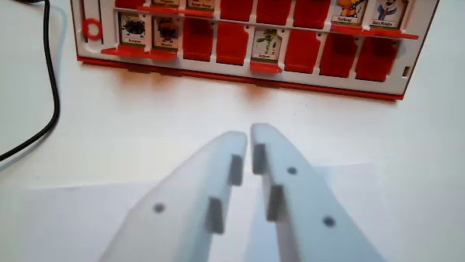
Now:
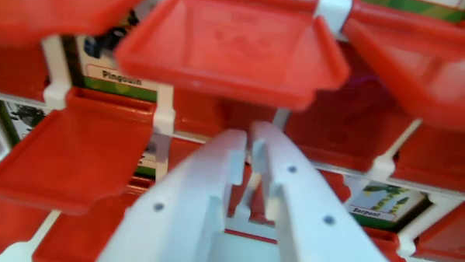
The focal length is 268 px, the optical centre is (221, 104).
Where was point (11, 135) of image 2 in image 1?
[120, 37]
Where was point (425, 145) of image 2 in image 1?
[262, 6]
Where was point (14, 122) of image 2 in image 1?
[122, 31]
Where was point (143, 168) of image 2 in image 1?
[172, 48]
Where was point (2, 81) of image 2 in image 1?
[129, 2]
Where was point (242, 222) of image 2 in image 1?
[214, 65]
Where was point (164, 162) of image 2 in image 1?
[181, 36]
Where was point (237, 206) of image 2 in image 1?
[211, 55]
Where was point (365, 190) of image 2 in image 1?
[259, 42]
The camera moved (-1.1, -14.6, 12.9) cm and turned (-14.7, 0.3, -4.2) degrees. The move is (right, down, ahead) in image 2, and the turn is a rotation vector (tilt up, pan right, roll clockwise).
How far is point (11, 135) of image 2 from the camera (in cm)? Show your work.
Match in image 1: (120, 37)
Lens distortion: small
Corrected for the turn = (120, 37) rotated by (14.7, -0.3, 4.2) degrees = (116, -52)
Disparity in y = -52 - 135 = -187 px
Pixels from centre = -52 - 104 = -156 px
Depth = (focal length * move down - pixels from centre * move ahead) / disparity = (268 * (-14.6) - (-156) * 12.9) / (-187) = (-3912.8 - (-2012.4)) / (-187) = -1900.4 / (-187) = 10.2 cm
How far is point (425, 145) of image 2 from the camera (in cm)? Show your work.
Match in image 1: (262, 6)
Lens distortion: small
Corrected for the turn = (262, 6) rotated by (14.7, -0.3, 4.2) degrees = (277, -78)
Disparity in y = -78 - 145 = -223 px
Pixels from centre = -78 - 104 = -182 px
Depth = (focal length * move down - pixels from centre * move ahead) / disparity = (268 * (-14.6) - (-182) * 12.9) / (-223) = (-3912.8 - (-2347.8)) / (-223) = -1565 / (-223) = 7.0 cm
